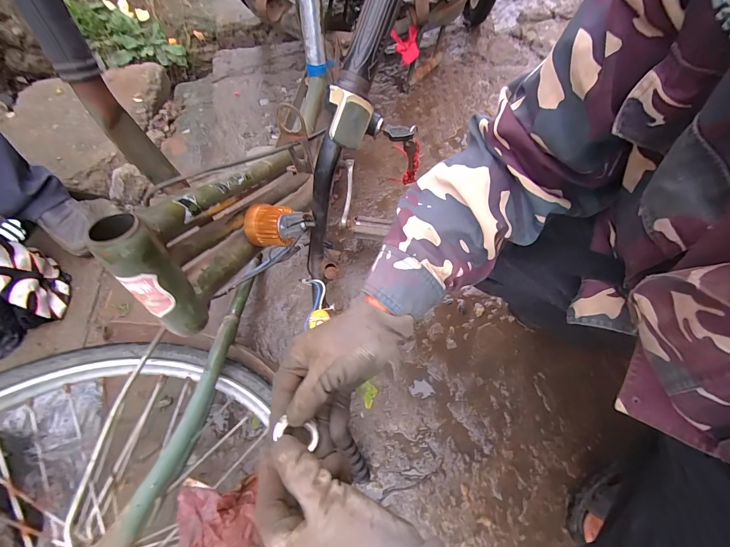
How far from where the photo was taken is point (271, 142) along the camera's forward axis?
3.001ft

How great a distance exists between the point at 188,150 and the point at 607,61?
0.977 metres

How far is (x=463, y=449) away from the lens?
0.564 m

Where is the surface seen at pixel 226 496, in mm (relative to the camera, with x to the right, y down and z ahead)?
(-165, 266, 393)

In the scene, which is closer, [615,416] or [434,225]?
[434,225]

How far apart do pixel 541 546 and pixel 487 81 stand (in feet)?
3.678

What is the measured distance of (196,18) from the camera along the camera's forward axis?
50.47 inches

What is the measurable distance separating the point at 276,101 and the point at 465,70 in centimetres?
60.0

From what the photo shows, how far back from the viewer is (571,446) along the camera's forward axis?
55.3cm

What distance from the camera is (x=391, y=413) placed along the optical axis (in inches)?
23.34

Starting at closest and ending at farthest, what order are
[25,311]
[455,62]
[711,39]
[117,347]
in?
[711,39], [117,347], [25,311], [455,62]

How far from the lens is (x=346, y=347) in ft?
0.956

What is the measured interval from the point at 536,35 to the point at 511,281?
108.5 centimetres

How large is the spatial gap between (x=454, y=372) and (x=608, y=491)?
0.896 feet

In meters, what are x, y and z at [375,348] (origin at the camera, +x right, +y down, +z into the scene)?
(0.009, 0.068, 0.299)

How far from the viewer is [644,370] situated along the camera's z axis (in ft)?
0.982

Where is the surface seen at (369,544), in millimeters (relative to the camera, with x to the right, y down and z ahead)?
(3, 178, 216)

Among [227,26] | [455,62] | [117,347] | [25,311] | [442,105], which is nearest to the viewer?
[117,347]

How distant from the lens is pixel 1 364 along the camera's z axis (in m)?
0.648

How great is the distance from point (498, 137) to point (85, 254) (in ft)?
2.931

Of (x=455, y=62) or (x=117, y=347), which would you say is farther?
(x=455, y=62)

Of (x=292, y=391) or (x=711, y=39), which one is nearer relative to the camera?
(x=711, y=39)

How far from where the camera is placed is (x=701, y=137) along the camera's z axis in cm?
18.3
